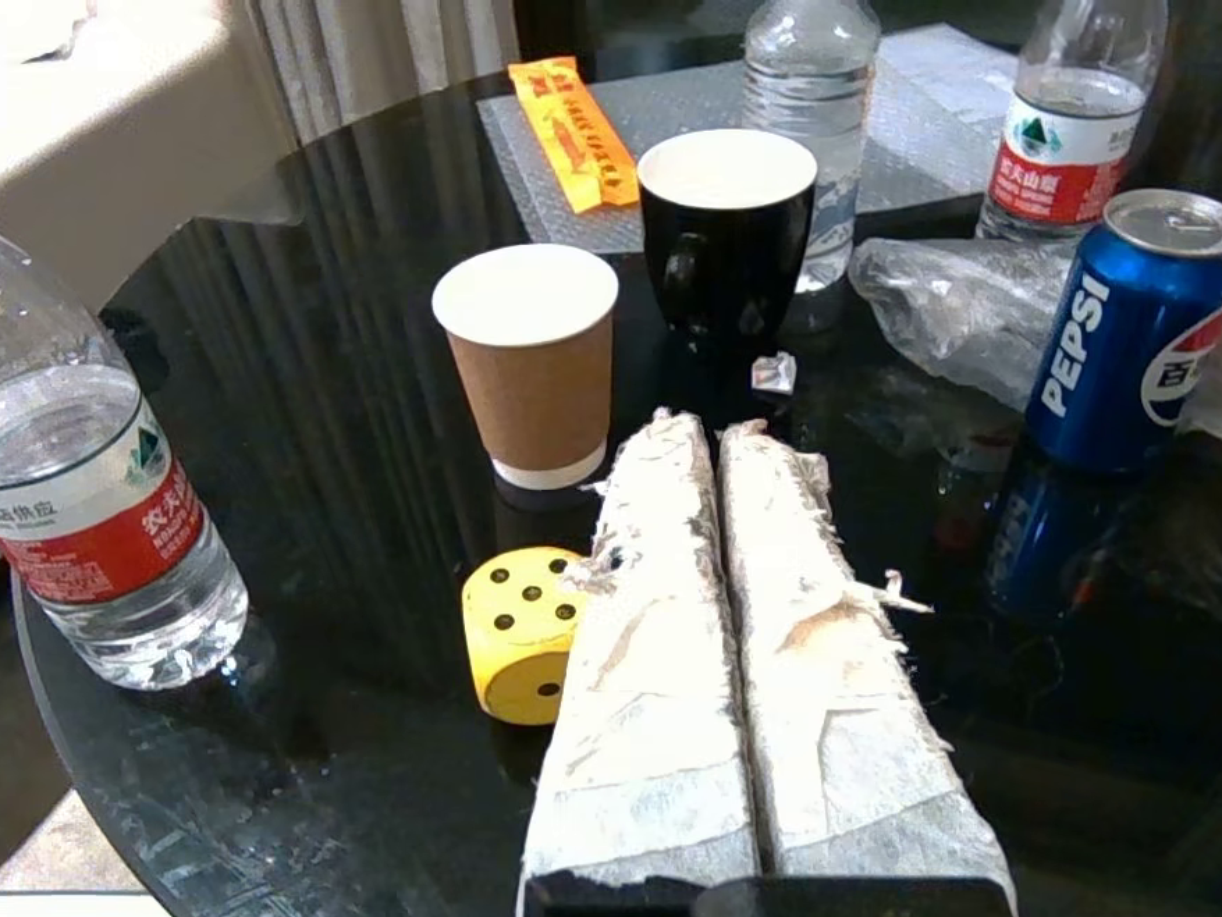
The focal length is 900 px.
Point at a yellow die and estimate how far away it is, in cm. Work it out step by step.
Pixel: (522, 610)
Edge pixels: (524, 548), (524, 724)
Apparent size = 724 - 548 = 176 px
Physical size ≈ 6.4 cm
Distance = focal length · physical size / apparent size = 900 · 6.4 / 176 = 32.7 cm
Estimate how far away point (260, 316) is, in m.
0.555
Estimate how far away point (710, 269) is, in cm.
44.0
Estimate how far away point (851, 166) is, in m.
0.500
